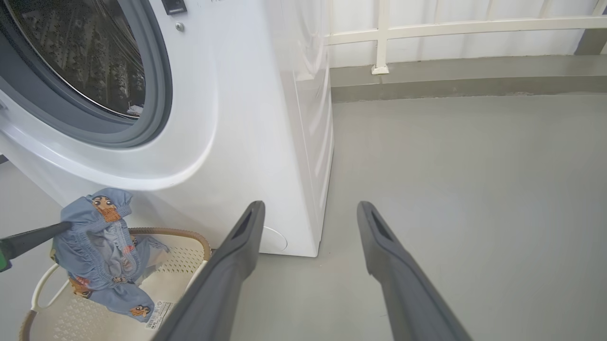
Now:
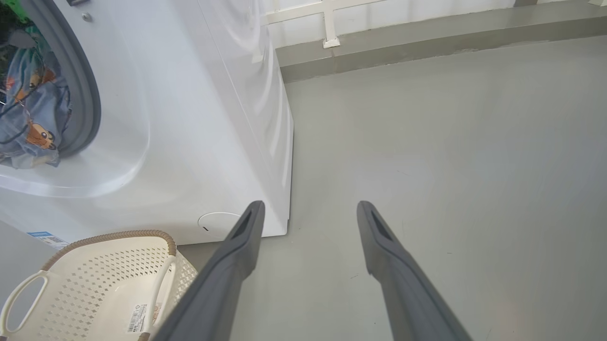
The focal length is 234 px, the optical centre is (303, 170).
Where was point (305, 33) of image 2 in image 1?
[354, 58]
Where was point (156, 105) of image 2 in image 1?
[228, 113]
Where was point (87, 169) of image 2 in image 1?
[143, 162]
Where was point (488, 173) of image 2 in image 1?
[542, 226]
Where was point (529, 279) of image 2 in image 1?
out of view
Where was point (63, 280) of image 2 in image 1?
hidden
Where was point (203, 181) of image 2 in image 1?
[251, 191]
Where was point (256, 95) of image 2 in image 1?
[313, 114]
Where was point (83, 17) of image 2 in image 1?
[177, 26]
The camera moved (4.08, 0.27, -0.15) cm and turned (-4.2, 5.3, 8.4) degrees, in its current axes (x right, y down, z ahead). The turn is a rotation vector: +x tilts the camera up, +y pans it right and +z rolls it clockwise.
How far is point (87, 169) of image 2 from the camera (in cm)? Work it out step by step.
Same point in image 1: (143, 162)
Lens distortion: too large to triangulate
Depth ≈ 34.4 cm
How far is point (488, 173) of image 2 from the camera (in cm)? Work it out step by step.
Same point in image 1: (542, 226)
Lens distortion: too large to triangulate
Depth ≈ 47.4 cm
